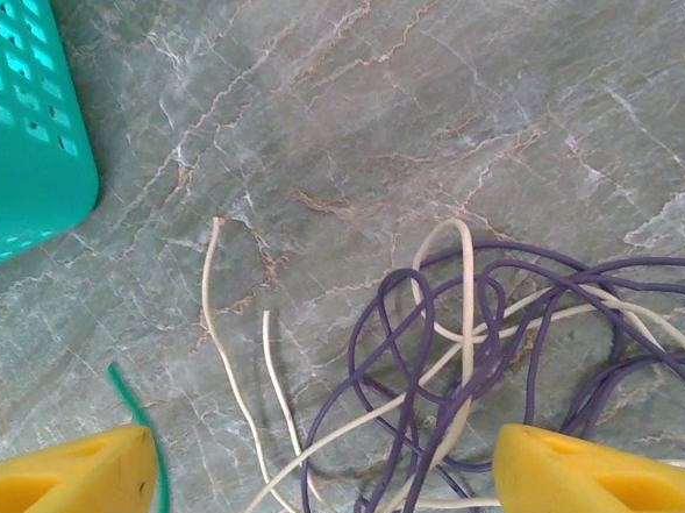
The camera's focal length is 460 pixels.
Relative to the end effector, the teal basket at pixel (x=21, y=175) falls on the left.
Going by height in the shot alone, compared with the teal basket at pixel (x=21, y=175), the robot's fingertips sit lower.
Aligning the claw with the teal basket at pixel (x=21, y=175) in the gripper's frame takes 8.5 cm left and 4.2 cm up.
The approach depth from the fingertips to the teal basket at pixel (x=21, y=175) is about 5.8 cm.
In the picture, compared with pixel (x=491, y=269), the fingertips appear lower.
